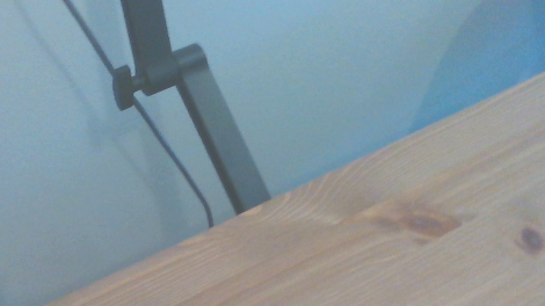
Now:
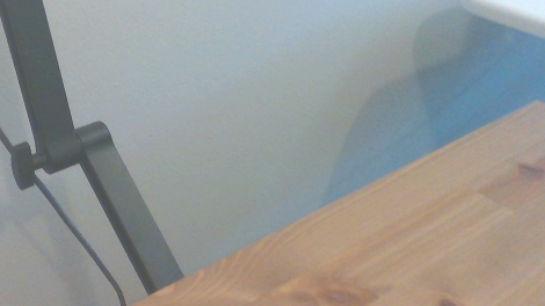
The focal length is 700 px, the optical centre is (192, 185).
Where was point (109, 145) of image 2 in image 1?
[204, 68]
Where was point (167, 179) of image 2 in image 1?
[258, 98]
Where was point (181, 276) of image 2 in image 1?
[268, 196]
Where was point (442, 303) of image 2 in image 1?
[525, 232]
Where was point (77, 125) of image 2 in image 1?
[174, 48]
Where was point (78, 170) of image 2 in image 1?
[174, 92]
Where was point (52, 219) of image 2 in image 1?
[147, 135]
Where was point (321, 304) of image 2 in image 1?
[403, 229]
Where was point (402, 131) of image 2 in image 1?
[508, 50]
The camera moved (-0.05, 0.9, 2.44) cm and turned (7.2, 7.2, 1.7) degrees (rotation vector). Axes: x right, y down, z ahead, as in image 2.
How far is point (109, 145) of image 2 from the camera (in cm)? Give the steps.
Same point in image 1: (204, 68)
Lens distortion: small
Corrected for the turn = (204, 68) rotated by (-7.2, -7.2, -1.7) degrees = (114, 158)
Shift in y = 158 - 145 = 13 px
Pixels from centre = 158 - 185 = -27 px
Depth = (focal length * move down - pixels from centre * move ahead) / shift = (700 * 0.9 - (-27) * 2.44) / 13 = (630 - (-65.88)) / 13 = 695.88 / 13 = 53.5 cm
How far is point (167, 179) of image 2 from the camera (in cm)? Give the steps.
Same point in image 1: (258, 98)
Lens distortion: small
Corrected for the turn = (258, 98) rotated by (-7.2, -7.2, -1.7) degrees = (168, 186)
Shift in y = 186 - 179 = 7 px, too small to triangulate
Estimated depth ≈ 83.6 cm
